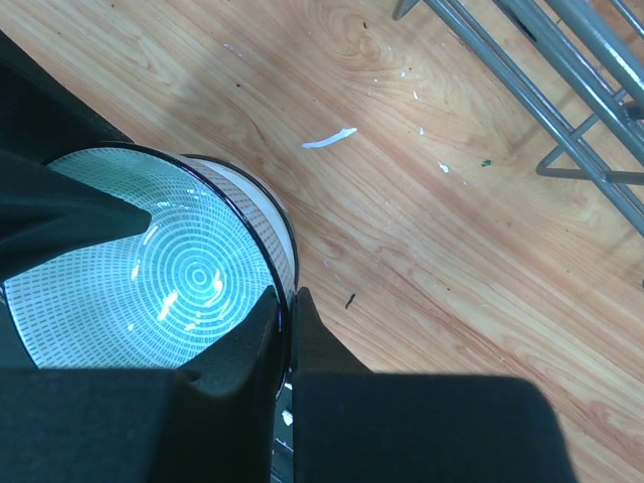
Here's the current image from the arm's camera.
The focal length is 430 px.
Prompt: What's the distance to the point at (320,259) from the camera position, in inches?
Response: Around 11 in.

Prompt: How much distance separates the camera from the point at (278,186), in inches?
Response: Close to 11 in.

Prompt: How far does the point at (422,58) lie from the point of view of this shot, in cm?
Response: The camera is 25 cm from the point at (422,58).

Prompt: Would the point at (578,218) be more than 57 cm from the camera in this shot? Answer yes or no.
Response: No.

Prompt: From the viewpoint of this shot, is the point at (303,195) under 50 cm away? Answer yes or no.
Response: Yes.

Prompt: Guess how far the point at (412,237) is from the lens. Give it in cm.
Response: Around 27 cm.

